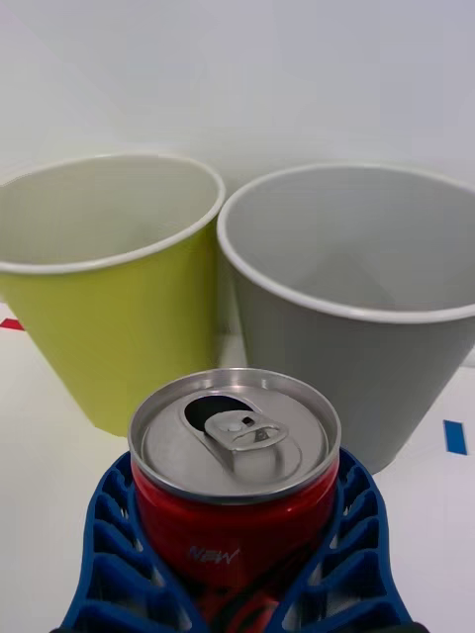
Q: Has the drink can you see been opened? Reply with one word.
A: Yes
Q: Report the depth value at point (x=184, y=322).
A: Close to 31.6cm.
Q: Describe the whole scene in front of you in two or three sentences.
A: A blue gripper is holding an opened red drink can with a silver top. Beyond it, a yellow-green bin and a gray bin stand side by side on a white surface. There is a plain pale wall behind them, and small red and blue marks are visible on the surface.
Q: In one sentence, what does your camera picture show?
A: It shows a red can held in a blue gripper in front of two empty-looking bins, one yellow-green and one gray.
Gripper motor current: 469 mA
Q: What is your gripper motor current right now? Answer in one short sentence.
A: My gripper motor current is 469 mA.
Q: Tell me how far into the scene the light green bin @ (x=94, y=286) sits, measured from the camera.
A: Approximately 24.8cm.
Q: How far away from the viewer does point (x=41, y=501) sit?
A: It's 36.0cm away.
